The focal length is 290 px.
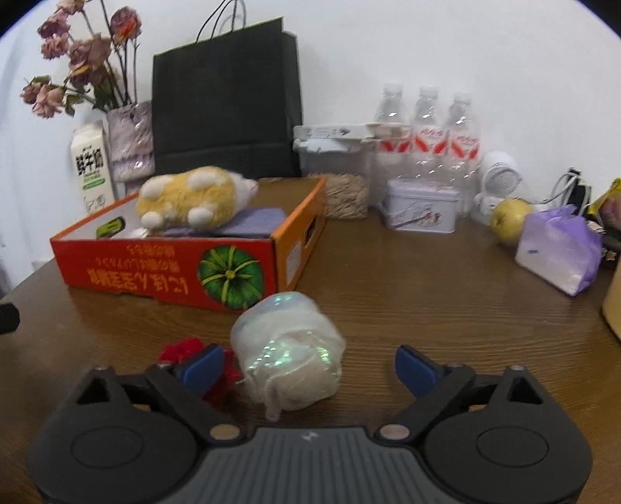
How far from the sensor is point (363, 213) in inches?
17.04

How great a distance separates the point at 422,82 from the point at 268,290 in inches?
17.81

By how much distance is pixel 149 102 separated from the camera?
38.7 cm

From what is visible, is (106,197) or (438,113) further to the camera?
(106,197)

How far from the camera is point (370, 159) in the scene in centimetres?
39.0

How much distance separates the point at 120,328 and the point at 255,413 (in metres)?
0.167

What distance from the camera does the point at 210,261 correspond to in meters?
0.214

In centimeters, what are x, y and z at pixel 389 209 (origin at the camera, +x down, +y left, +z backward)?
(-10.1, -11.1, -39.6)

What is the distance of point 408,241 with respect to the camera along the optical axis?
363 millimetres

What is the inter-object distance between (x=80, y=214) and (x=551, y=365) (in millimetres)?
1042

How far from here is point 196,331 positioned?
0.221 meters

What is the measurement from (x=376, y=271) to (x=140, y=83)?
0.643m

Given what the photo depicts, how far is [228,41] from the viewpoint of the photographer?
31.2 centimetres

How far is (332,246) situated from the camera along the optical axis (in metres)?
0.355

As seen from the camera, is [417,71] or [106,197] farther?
[106,197]

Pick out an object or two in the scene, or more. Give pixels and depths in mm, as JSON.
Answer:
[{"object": "orange pumpkin box", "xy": [175, 271], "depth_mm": 228}, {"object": "plush hamster", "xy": [194, 196], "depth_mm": 230}, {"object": "tabletop", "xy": [427, 295], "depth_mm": 256}]

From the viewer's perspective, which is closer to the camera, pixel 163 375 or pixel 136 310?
pixel 163 375

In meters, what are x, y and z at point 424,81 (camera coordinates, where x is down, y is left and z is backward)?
(-0.346, -0.198, -0.388)
